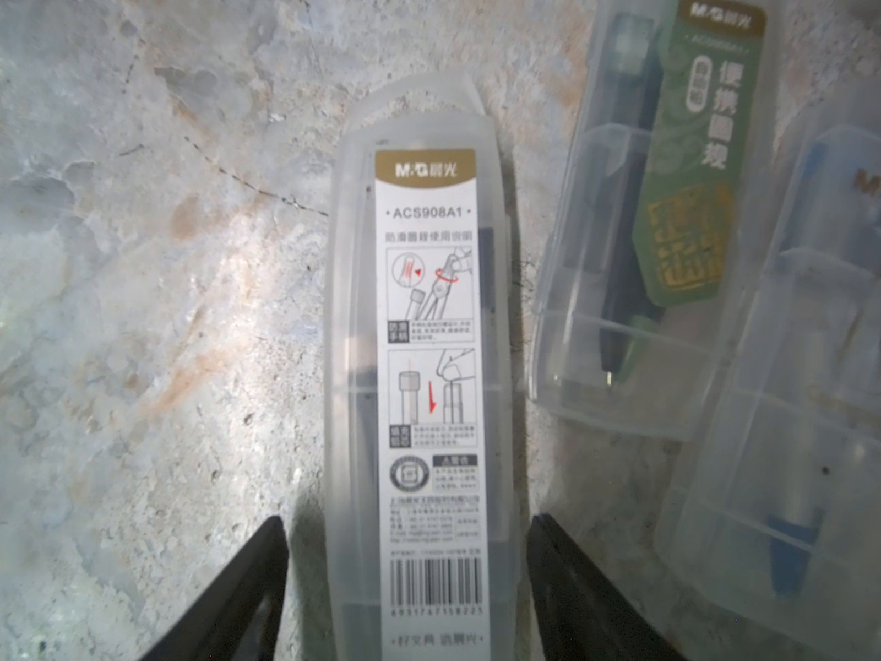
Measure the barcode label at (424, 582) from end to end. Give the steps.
Physical size ≈ 2.2 cm
Endpoints: (390, 583), (481, 581)
Apparent size = √((481 − 390)² + (583 − 581)²) = 91 px
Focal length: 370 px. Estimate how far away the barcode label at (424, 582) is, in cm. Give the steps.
Depth = focal length × physical size / apparent size = 370 × 2.2 / 91 = 8.9 cm
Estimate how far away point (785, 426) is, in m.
0.10
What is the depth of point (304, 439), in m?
0.11
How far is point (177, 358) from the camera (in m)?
0.11
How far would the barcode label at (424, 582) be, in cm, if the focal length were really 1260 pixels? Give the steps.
Depth = focal length × physical size / apparent size = 1260 × 2.2 / 91 = 30.5 cm
